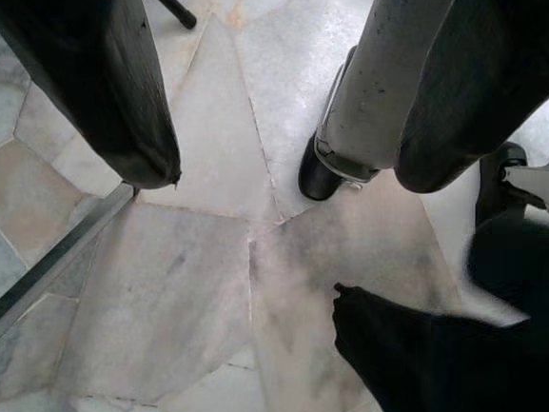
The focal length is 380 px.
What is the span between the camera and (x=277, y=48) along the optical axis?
1.994 ft

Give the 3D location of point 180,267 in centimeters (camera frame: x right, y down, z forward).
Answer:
(-14.6, 9.6, 59.3)

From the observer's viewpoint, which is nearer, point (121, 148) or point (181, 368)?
point (121, 148)

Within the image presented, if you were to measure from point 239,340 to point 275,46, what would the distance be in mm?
466

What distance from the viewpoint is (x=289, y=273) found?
0.59 metres

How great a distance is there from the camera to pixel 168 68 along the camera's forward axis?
0.60 metres

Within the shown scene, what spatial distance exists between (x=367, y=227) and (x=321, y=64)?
27.0 cm

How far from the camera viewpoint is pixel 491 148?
7.4 cm

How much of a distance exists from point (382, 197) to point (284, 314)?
0.779 feet

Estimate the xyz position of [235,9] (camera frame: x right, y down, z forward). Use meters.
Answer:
(-0.063, -0.317, 0.615)

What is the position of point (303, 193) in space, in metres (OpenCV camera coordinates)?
(0.045, -0.018, 0.580)

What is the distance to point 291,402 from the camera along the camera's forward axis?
1.904 ft

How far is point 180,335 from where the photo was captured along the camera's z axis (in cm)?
58.9

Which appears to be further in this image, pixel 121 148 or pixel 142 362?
pixel 142 362

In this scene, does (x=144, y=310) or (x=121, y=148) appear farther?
(x=144, y=310)

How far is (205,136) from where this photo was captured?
1.962ft

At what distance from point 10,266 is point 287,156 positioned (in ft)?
1.54

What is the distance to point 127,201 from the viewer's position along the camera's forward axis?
1.938 feet

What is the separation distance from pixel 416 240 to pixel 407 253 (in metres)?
0.03

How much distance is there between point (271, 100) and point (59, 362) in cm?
52.5

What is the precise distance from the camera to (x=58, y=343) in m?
0.59
